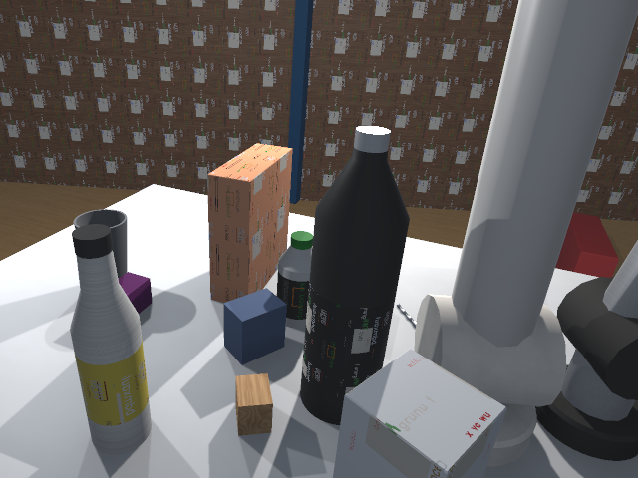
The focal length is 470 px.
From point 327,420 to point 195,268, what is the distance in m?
0.371

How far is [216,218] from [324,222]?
25.6 centimetres

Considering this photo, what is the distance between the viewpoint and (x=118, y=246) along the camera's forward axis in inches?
25.93

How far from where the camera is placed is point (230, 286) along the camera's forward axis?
2.226 feet

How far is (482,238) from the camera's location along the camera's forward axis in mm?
429

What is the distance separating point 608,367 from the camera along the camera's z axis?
0.461m

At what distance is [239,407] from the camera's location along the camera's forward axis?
469mm

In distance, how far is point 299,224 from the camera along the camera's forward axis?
964mm

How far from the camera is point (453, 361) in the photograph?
449 mm

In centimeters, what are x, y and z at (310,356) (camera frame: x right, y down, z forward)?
(-1.0, 12.3, 49.6)

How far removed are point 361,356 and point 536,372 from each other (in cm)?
16.0

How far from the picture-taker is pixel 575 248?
255.1 centimetres

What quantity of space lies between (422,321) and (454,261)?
0.377 metres

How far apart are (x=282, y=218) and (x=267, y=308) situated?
8.75 inches

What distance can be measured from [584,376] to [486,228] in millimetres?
217

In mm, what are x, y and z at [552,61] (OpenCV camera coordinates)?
(168, -129, 357)

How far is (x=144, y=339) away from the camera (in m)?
0.607

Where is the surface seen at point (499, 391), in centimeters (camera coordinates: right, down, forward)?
(17.0, 14.5, 46.2)
